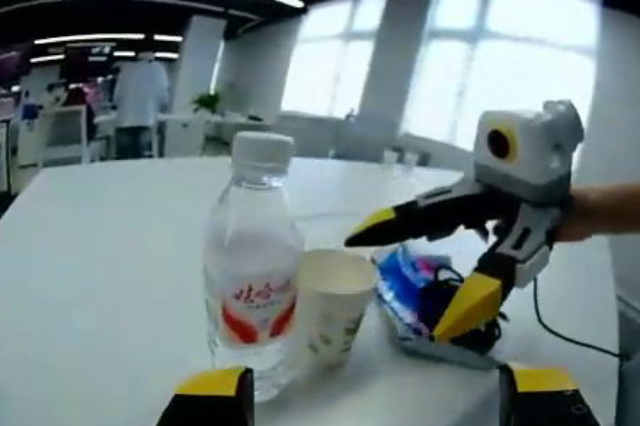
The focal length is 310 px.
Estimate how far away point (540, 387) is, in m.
0.082
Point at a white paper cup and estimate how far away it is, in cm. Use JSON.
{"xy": [338, 279], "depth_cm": 25.7}
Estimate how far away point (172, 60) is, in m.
4.109
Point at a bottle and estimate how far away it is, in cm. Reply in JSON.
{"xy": [253, 244], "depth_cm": 14.5}
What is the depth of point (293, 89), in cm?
408.4
